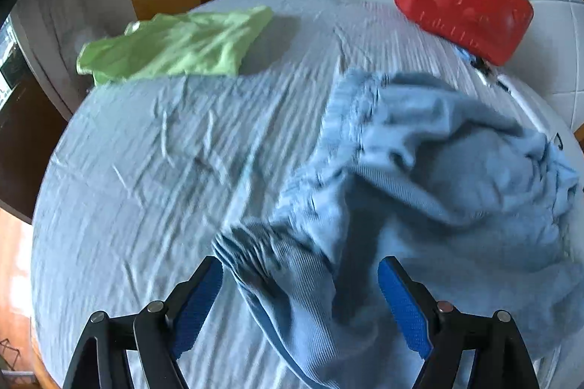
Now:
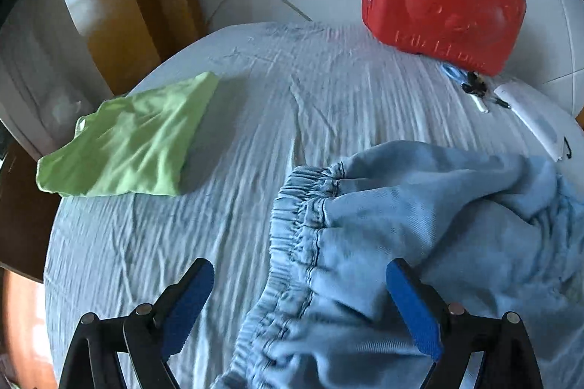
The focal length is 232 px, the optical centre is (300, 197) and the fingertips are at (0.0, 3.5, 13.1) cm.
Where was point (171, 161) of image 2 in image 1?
[235, 50]
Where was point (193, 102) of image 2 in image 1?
[255, 20]
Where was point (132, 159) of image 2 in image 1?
[193, 47]
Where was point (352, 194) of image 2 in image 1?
[395, 89]
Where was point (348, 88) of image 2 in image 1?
[381, 40]
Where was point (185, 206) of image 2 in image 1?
[242, 83]
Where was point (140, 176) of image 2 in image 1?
[199, 59]
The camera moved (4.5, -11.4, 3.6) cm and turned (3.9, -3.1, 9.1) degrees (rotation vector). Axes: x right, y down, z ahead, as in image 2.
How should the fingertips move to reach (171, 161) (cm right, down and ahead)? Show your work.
In image 1: (235, 50)
Lens distortion: too large to triangulate
Estimated depth: about 22.1 cm
Right of the camera: about -14.0 cm
Down from the camera: about -3.9 cm
Offset = (right, down, depth) - fingertips = (-14.0, -3.9, 22.1) - (0.0, 3.5, 13.1) = (-14.0, -7.4, 9.0) cm
If I closed now, would that point be between the fingertips? no
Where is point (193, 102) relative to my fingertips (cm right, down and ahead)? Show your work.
In image 1: (255, 20)
Lens distortion: too large to triangulate
Estimated depth: about 26.2 cm
Right of the camera: about -14.0 cm
Down from the camera: about -12.4 cm
Offset = (right, down, depth) - fingertips = (-14.0, -12.4, 26.2) - (0.0, 3.5, 13.1) = (-14.0, -15.9, 13.1) cm
If I closed now, would that point be between the fingertips? no
